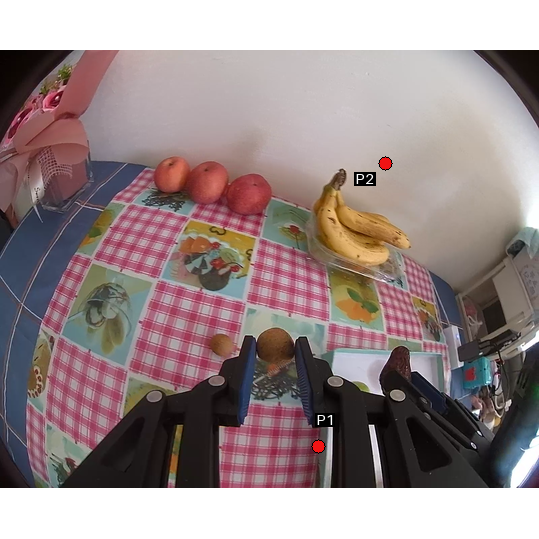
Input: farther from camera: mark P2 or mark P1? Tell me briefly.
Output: Mark P2 lies farther out.
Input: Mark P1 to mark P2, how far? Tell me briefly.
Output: 47.9 cm or so.
